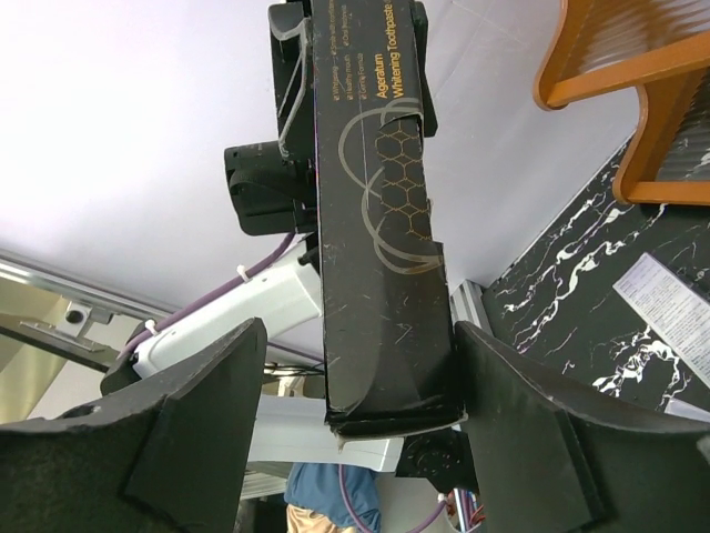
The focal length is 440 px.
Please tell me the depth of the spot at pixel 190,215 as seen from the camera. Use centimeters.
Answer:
about 65.9 centimetres
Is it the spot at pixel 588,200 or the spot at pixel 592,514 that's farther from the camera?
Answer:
the spot at pixel 588,200
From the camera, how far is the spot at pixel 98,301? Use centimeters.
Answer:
about 73.6 centimetres
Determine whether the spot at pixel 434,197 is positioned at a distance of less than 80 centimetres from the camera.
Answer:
yep
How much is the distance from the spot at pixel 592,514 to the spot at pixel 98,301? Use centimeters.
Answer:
about 82.8 centimetres
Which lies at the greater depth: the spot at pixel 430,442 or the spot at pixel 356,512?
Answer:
the spot at pixel 356,512
